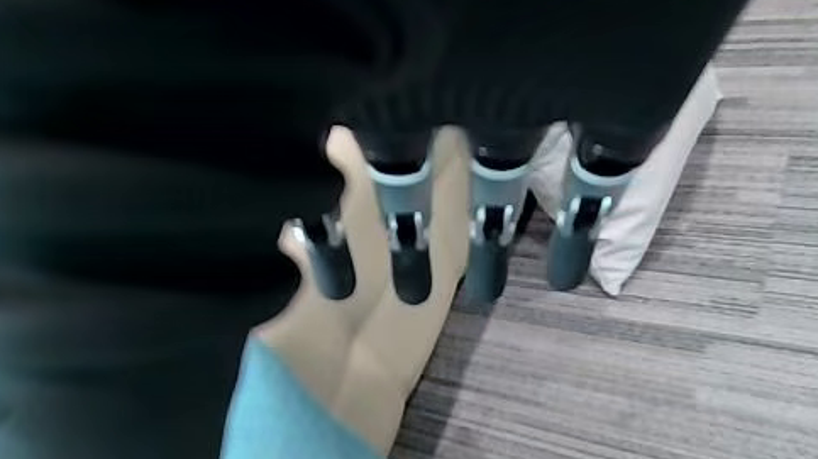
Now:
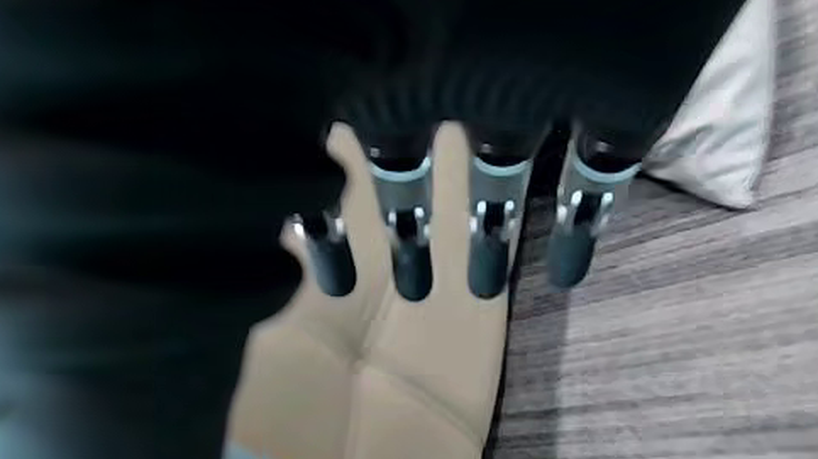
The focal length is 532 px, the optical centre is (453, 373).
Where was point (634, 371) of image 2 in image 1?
[514, 376]
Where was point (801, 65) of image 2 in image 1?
[689, 208]
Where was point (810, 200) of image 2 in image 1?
[649, 307]
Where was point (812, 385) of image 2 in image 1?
[599, 418]
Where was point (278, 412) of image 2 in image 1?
[309, 361]
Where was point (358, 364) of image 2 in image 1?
[352, 338]
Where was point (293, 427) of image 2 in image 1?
[315, 370]
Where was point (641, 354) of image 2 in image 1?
[522, 367]
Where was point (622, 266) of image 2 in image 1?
[533, 303]
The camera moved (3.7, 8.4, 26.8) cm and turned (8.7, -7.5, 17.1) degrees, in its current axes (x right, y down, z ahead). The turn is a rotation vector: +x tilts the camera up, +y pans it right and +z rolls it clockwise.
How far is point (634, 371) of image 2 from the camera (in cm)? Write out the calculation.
In image 1: (514, 376)
Lens distortion: small
Without the rotation = (514, 376) rotated by (-8.7, 7.5, -17.1) degrees = (596, 428)
Shift in y = 428 - 371 = 57 px
Pixels from centre = 428 - 373 = 55 px
Depth = (focal length × move down - pixels from centre × move ahead) / shift = (532 × 8.4 - 55 × 26.8) / 57 = (4468.8 - 1474) / 57 = 2994.8 / 57 = 52.5 cm
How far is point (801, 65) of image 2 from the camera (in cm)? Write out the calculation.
In image 1: (689, 208)
Lens distortion: small
Without the rotation = (689, 208) rotated by (-8.7, 7.5, -17.1) degrees = (714, 212)
Shift in y = 212 - 65 = 147 px
Pixels from centre = 212 - 373 = -161 px
Depth = (focal length × move down - pixels from centre × move ahead) / shift = (532 × 8.4 - (-161) × 26.8) / 147 = (4468.8 - (-4314.8)) / 147 = 8783.6 / 147 = 59.8 cm
